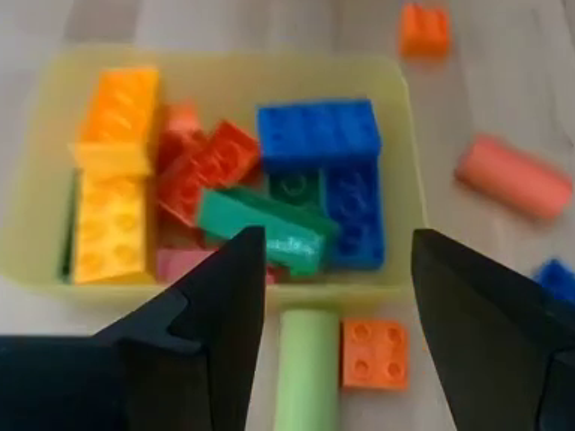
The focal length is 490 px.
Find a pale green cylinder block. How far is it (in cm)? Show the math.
Pixel: (306, 364)
Endpoints: (279, 369), (339, 369)
Apparent size = 339 - 279 = 60 px
Actual size ≈ 2.8 cm
Depth = focal length · actual size / apparent size = 490 · 2.8 / 60 = 22.9 cm
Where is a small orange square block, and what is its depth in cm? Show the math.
Pixel: (376, 352)
Endpoints: (375, 319), (375, 389)
Apparent size = 389 - 319 = 70 px
Actual size ≈ 3.1 cm
Depth = focal length · actual size / apparent size = 490 · 3.1 / 70 = 21.7 cm
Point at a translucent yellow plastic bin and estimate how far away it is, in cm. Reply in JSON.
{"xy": [24, 216], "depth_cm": 21.9}
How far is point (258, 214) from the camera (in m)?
0.222
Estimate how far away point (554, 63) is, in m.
0.359
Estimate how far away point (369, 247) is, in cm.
25.5
